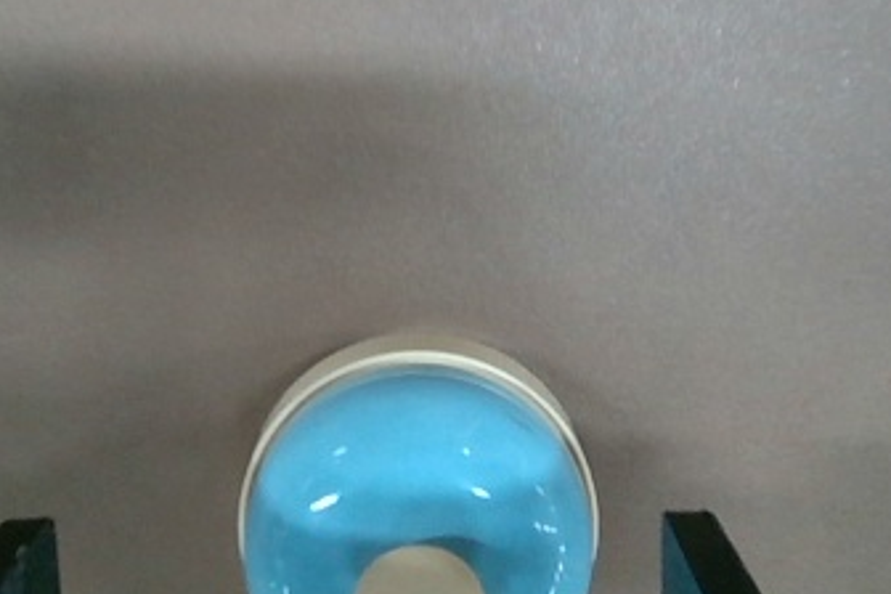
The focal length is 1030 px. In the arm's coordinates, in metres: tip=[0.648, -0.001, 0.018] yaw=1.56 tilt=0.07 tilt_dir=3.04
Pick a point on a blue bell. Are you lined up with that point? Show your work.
Blue bell: at (417, 571)
Where the gripper would land: (360, 534)
Gap right in the picture: about 0.009 m
Gap up in the picture: about 0.001 m
Picture right, in the arm's axes = (cos(yaw), sin(yaw)) = (cos(1.56), sin(1.56)) = (0.011, 1.000)
Picture up, in the arm's axes = (-sin(yaw), cos(yaw)) = (-1.000, 0.011)
Move = gap right * picture right + gap up * picture up = 0.009 * (0.011, 1.000) + 0.001 * (-1.000, 0.011) = (-0.001, 0.009) m
New position = tip + move = (0.648, -0.001) + (-0.001, 0.009) = (0.647, 0.008) m
Distance to move = sqrt((-0.001)^2 + 0.009^2) = 0.009 m
Lined up (within 0.02 m)? 0.009 < 0.02, so yes
